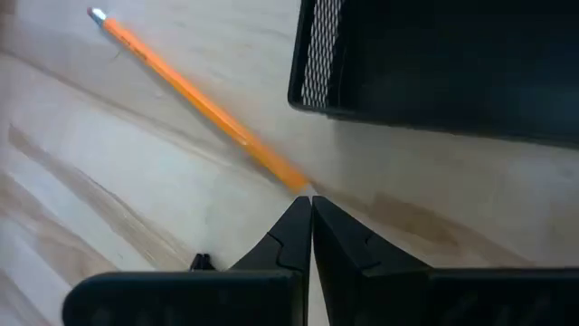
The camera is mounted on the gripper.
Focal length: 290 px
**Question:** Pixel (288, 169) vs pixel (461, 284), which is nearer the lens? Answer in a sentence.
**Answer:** Measured from the camera, the closer of pixel (288, 169) and pixel (461, 284) is pixel (461, 284).

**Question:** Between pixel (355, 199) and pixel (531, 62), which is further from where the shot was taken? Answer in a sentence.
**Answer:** Comparing pixel (355, 199) and pixel (531, 62), the more distant object is pixel (355, 199).

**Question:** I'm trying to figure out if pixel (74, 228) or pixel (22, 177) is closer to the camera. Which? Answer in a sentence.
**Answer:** For pixel (74, 228) versus pixel (22, 177), closer to the camera is pixel (74, 228).

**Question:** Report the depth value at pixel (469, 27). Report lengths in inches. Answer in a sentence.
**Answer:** The camera is separated from pixel (469, 27) by 3.7 in.

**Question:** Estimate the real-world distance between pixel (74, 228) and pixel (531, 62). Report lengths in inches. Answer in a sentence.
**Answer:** Pixel (74, 228) and pixel (531, 62) sit about 10.6 in from each other.

